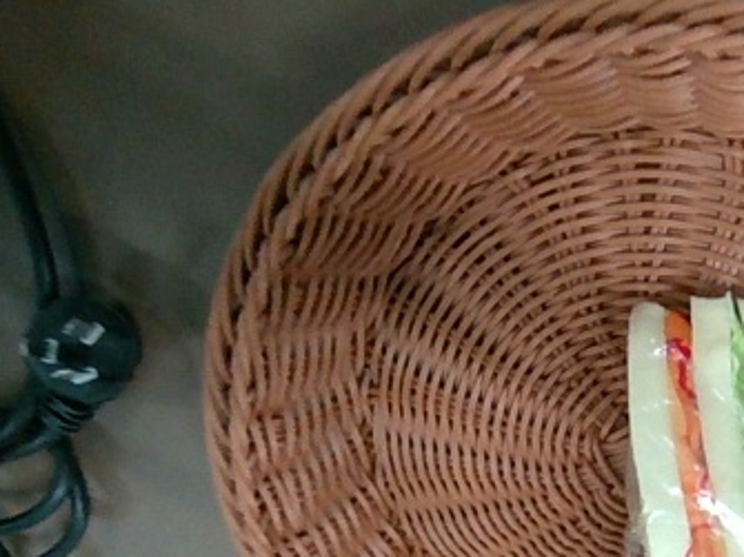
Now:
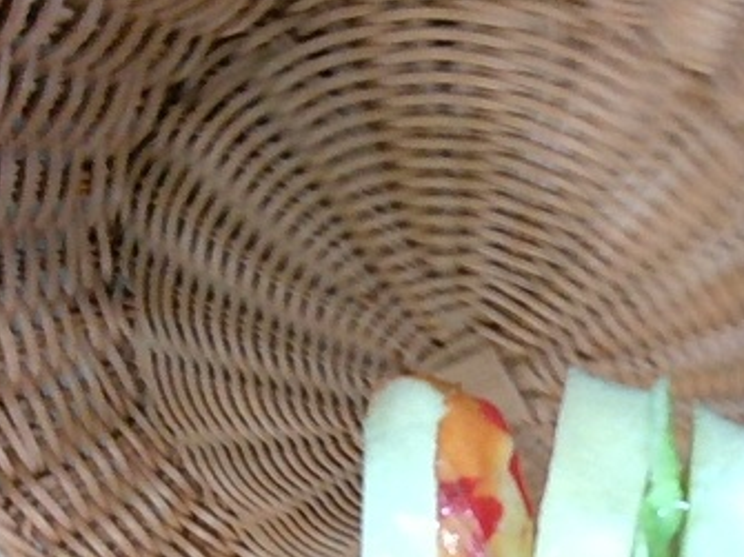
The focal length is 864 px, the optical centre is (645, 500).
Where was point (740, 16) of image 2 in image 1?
out of view
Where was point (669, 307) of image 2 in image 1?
out of view
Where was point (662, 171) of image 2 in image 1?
out of view
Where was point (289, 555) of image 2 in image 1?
out of view
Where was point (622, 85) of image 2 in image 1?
out of view
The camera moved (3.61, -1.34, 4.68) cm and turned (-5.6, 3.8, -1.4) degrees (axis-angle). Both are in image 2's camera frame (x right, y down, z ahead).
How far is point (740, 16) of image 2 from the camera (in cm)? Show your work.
Same point in image 1: out of view, so can't triangulate
Depth ≈ 18.0 cm
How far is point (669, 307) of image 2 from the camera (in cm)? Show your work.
Same point in image 1: out of view, so can't triangulate
Depth ≈ 24.8 cm
